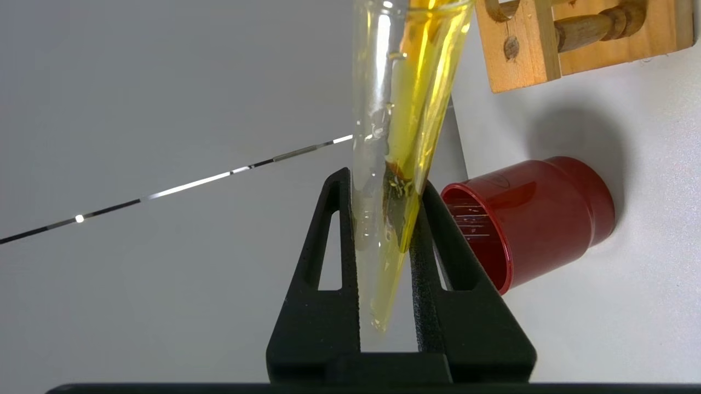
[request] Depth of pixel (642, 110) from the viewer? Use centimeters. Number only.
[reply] 20.1
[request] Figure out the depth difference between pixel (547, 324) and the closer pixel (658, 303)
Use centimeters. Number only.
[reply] 11.9
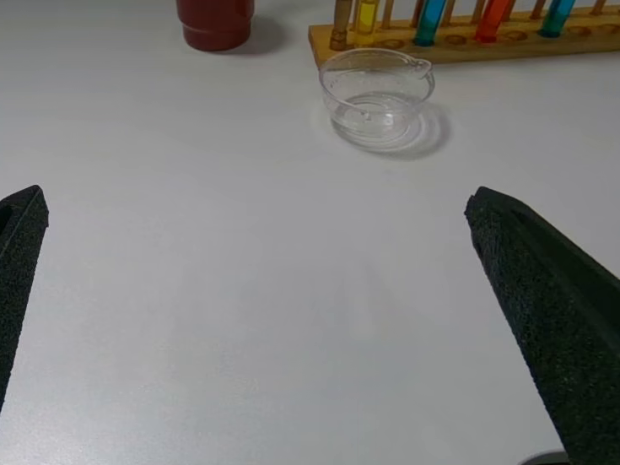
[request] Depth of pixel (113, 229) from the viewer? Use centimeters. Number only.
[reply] 36.5
